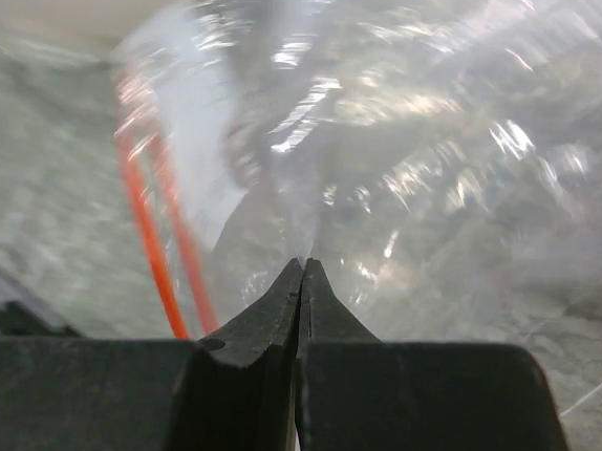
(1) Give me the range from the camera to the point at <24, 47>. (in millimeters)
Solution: 285mm.
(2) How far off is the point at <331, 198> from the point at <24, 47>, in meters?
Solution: Estimated: 0.235m.
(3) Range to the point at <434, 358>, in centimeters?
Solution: I'd say 3.3cm.
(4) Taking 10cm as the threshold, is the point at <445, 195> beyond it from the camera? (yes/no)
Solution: yes
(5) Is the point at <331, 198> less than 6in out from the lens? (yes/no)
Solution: no
